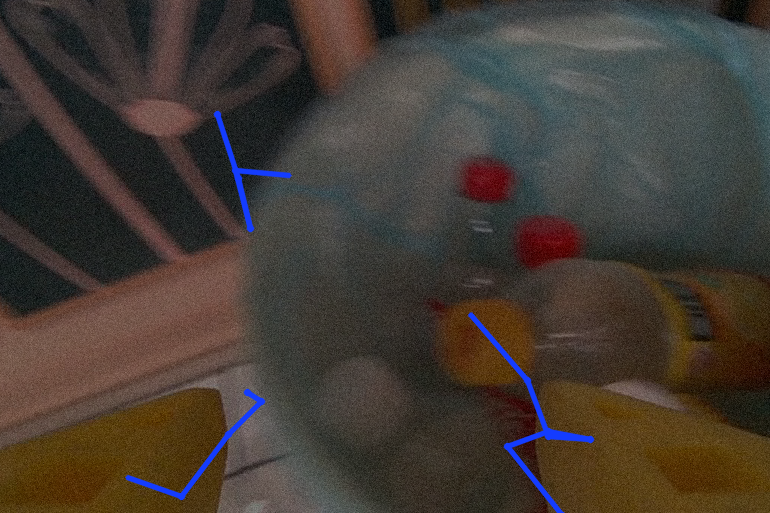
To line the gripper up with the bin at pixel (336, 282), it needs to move 17mm to the left.
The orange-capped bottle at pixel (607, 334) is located 168mm from the end effector's fingertips.
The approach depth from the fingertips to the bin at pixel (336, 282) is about 169mm.
